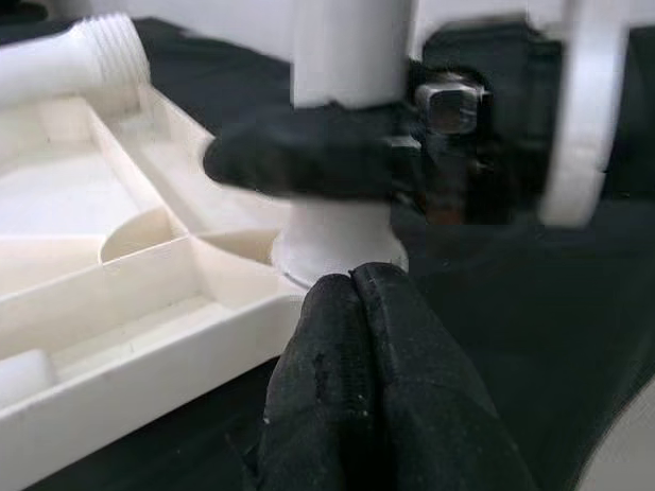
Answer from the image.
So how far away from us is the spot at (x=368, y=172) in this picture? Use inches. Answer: Maybe 4 in.
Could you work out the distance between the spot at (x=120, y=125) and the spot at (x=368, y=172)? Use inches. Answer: It comes to 12 in.
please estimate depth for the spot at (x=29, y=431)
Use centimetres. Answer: 12 cm.
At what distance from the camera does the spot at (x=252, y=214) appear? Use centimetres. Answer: The depth is 23 cm.
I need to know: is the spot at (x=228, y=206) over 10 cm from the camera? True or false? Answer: True
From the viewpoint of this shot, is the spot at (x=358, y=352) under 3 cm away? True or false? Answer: False
